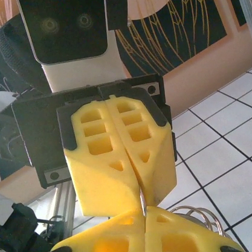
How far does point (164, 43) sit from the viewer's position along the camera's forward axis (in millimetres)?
683

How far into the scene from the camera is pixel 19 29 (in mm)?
190

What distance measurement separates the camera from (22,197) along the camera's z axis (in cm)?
79.4

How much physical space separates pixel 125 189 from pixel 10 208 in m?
0.434

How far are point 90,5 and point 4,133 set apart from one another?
7.11 inches

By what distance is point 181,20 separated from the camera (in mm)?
668

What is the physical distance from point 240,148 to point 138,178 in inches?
16.49

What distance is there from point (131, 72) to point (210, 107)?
0.801 feet

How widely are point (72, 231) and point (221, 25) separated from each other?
68.1 centimetres

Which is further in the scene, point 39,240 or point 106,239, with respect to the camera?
point 39,240

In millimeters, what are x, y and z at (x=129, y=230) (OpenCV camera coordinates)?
(1, 32, 71)

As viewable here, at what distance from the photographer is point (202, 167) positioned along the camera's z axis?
469 millimetres

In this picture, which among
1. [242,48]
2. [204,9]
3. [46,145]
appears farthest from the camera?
[242,48]

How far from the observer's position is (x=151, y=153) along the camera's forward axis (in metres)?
0.100

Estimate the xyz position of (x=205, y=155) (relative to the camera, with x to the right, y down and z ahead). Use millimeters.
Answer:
(169, 61, 494)

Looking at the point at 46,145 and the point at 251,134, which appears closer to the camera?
the point at 46,145

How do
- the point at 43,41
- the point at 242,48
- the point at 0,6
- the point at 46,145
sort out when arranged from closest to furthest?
the point at 43,41 → the point at 46,145 → the point at 0,6 → the point at 242,48

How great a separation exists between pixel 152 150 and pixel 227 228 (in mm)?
306

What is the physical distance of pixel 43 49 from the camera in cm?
13.7

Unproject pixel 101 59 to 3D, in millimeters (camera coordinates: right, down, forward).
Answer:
(-15, -41, 152)

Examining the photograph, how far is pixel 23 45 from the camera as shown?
0.196 metres

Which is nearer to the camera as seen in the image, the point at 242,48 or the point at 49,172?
the point at 49,172

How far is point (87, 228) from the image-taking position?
1.717ft
